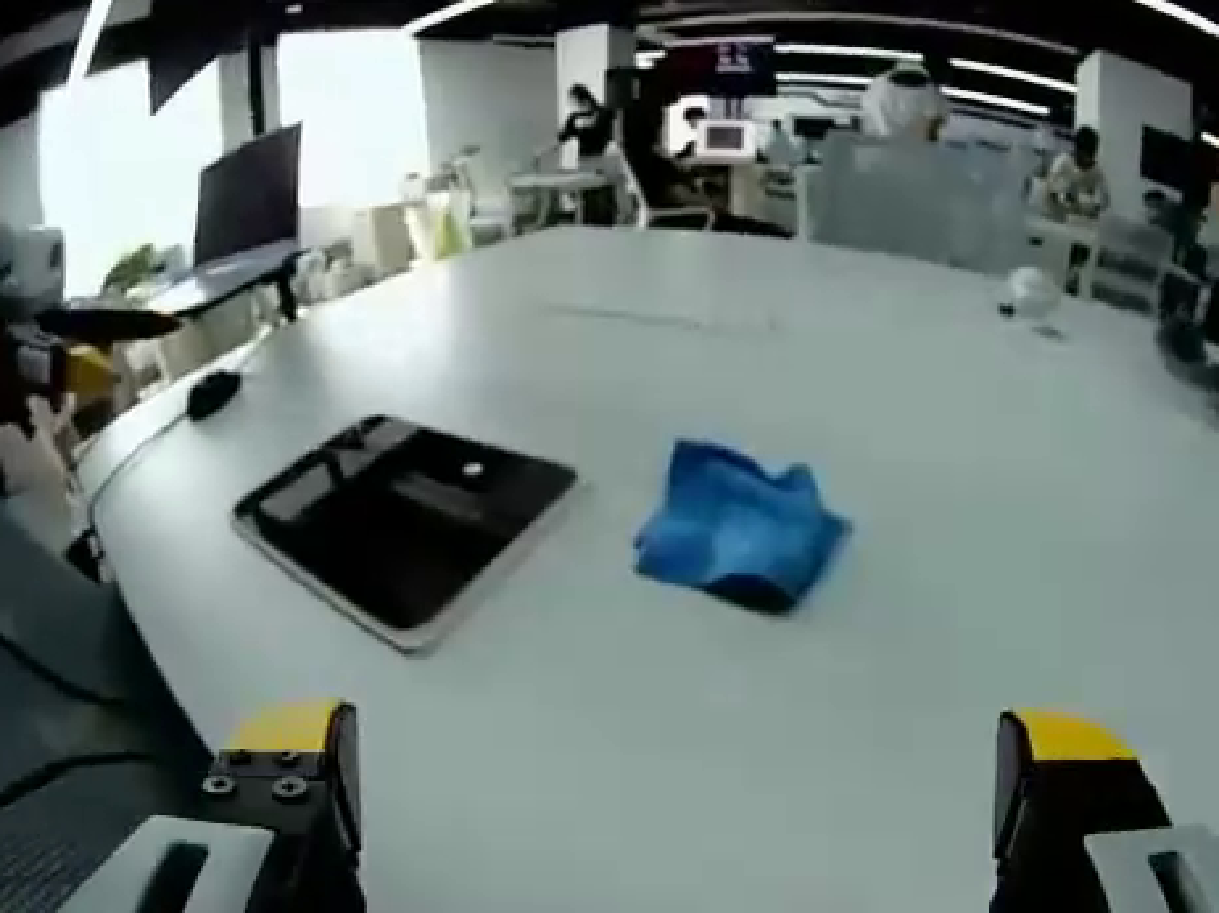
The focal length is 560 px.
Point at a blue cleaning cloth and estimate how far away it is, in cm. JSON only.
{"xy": [745, 534], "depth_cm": 27.8}
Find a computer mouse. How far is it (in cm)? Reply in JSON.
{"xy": [217, 386], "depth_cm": 50.4}
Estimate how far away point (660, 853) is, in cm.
16.0
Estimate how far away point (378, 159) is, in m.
4.442
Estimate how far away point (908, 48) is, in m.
4.245
